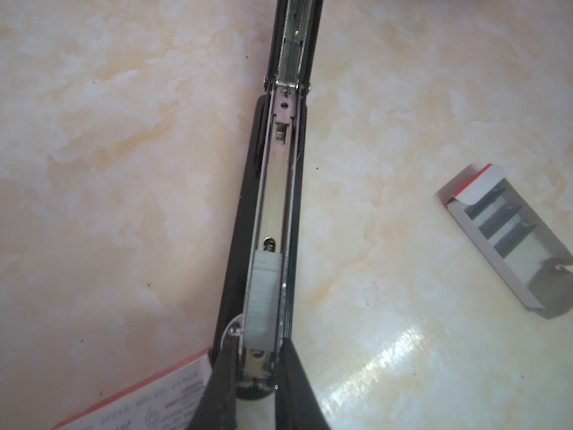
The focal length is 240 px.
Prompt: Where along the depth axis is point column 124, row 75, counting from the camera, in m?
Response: Maybe 0.141 m.

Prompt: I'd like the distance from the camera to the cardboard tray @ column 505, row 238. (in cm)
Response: Around 16.2 cm.

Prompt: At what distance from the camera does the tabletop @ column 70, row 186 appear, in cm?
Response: Approximately 11.8 cm.

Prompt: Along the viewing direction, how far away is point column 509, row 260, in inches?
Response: About 6.4 in from the camera.

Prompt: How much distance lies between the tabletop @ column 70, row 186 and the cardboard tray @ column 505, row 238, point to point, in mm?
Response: Roughly 254 mm in a straight line.

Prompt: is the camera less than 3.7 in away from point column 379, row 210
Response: no

